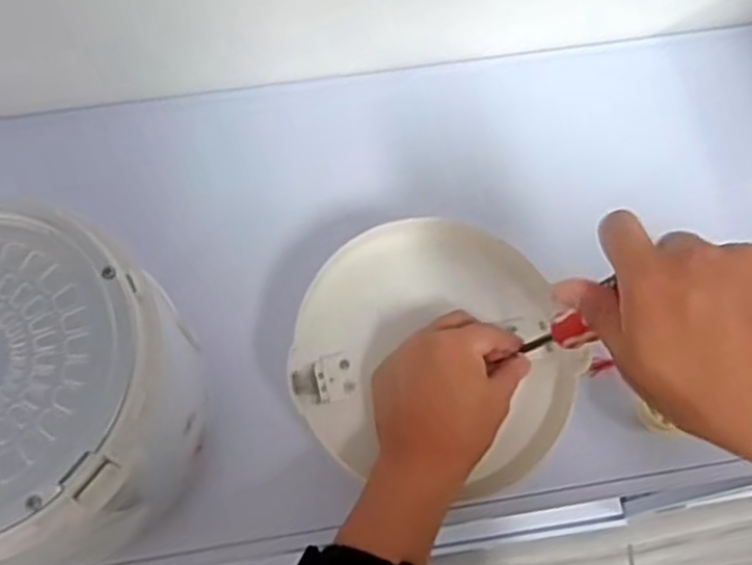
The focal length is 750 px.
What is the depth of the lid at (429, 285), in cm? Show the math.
Edges: (288, 358), (589, 358)
Physical size ≈ 22.5 cm
Size in the image = 589 - 288 = 301 px
Depth = focal length × physical size / size in the image = 750 × 22.5 / 301 = 56.1 cm
